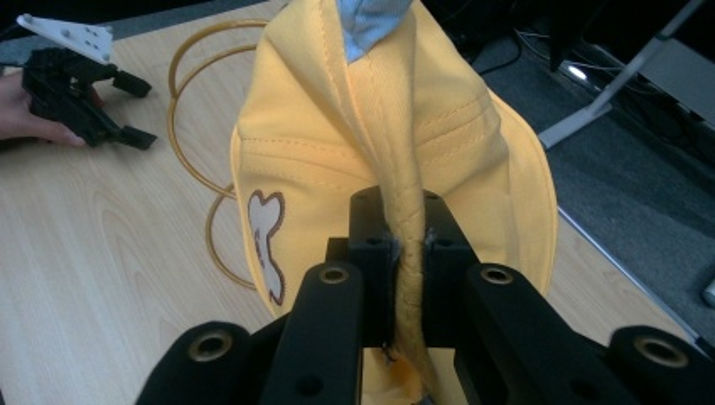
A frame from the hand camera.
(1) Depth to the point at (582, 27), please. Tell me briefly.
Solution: The range from the camera to the point at (582, 27) is 1.34 meters.
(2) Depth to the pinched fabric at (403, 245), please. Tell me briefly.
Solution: The range from the camera to the pinched fabric at (403, 245) is 0.09 meters.
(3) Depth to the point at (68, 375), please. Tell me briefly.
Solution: The range from the camera to the point at (68, 375) is 0.32 meters.
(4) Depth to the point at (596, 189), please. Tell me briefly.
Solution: The range from the camera to the point at (596, 189) is 1.37 meters.
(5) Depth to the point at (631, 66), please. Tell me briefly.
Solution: The range from the camera to the point at (631, 66) is 1.38 meters.
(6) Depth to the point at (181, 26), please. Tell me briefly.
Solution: The range from the camera to the point at (181, 26) is 0.59 meters.
